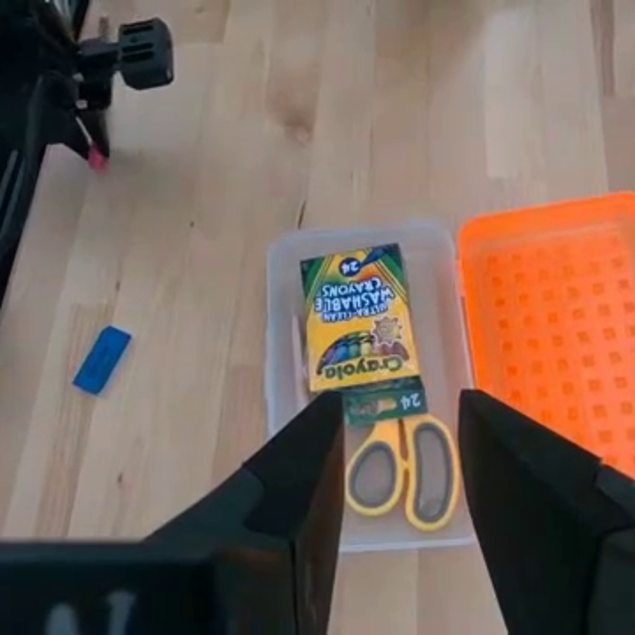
Question: Scanning sideways across the image, starting from which edge, right or left, would the orange lid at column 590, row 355 turn up later?
A. right
B. left
Answer: B. left

Question: Bucketing x into two bins where bin 0 is the left half, which does the orange lid fall in, column 0 or column 1?
A. column 1
B. column 0
Answer: A. column 1

